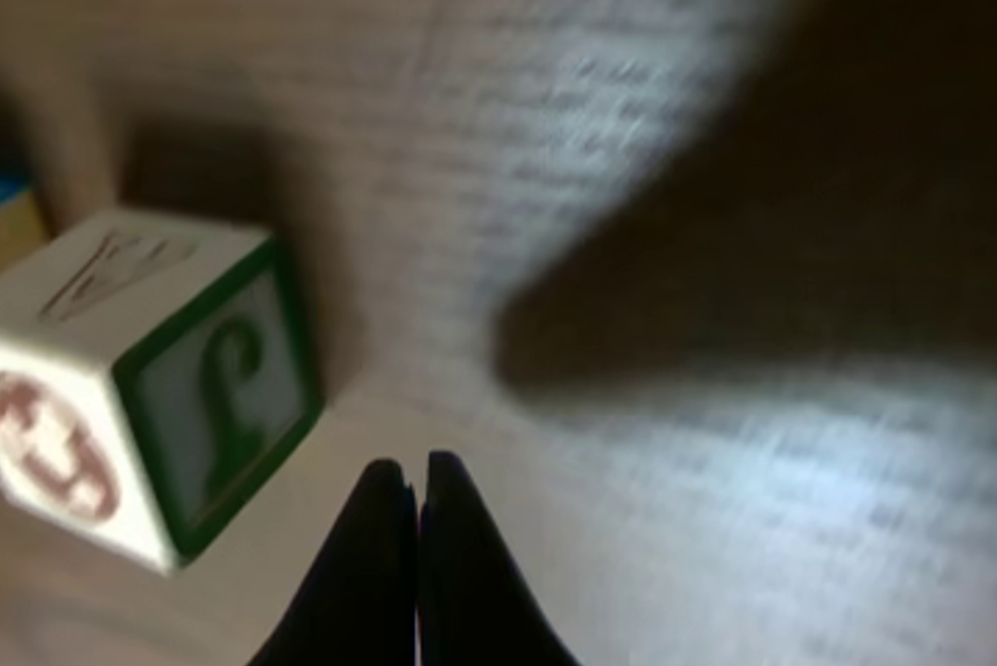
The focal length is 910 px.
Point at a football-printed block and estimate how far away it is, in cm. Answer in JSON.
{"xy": [123, 352], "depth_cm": 9.2}
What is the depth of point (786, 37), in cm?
7.0
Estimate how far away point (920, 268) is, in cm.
7.3
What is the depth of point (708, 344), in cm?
8.7
